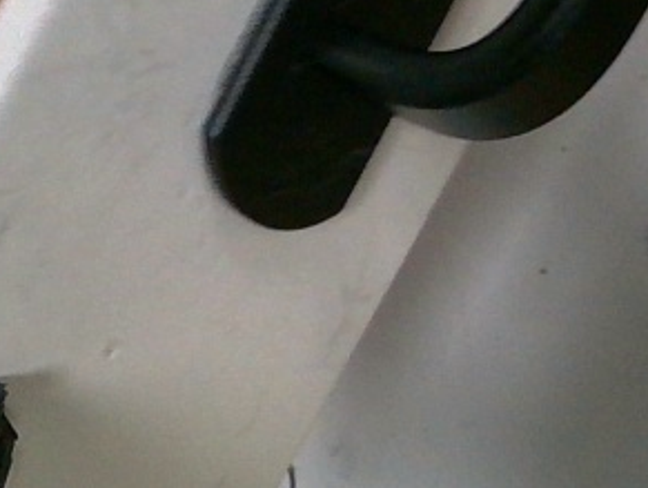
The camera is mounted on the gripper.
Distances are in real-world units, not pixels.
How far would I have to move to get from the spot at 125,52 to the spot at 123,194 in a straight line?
1.7 centimeters
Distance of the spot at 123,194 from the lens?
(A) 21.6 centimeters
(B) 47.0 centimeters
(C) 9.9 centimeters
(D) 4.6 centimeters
C
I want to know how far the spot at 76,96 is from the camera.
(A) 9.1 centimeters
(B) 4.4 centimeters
A
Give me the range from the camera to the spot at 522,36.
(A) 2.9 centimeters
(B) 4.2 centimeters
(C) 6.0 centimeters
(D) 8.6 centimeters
D
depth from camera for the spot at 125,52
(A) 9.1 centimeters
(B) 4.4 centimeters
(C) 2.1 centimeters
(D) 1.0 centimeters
A
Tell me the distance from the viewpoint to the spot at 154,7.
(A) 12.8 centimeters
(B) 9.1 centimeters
B
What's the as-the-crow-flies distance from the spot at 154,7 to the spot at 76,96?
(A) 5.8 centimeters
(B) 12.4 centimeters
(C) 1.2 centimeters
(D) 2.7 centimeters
C
